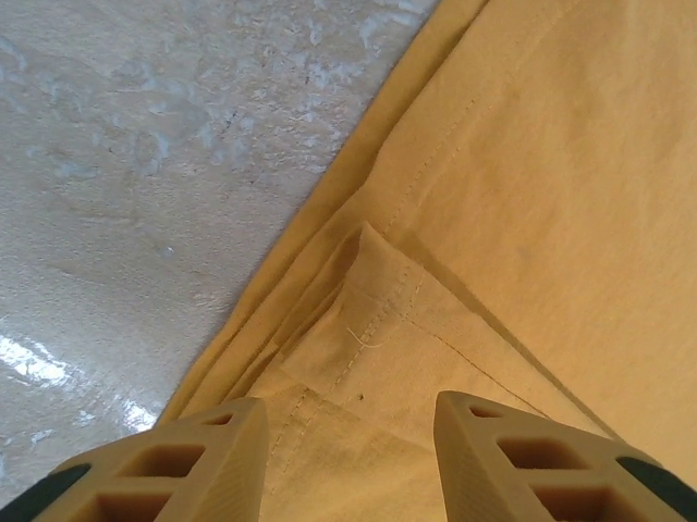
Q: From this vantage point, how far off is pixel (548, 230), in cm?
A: The picture puts pixel (548, 230) at a depth of 15.0 cm.
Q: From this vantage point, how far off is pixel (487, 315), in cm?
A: The picture puts pixel (487, 315) at a depth of 14.7 cm.
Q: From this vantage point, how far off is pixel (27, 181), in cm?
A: The picture puts pixel (27, 181) at a depth of 10.6 cm.
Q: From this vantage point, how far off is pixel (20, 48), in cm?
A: The picture puts pixel (20, 48) at a depth of 10.2 cm.
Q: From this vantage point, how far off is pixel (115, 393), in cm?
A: The picture puts pixel (115, 393) at a depth of 11.9 cm.
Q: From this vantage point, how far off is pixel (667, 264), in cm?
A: The picture puts pixel (667, 264) at a depth of 16.9 cm.
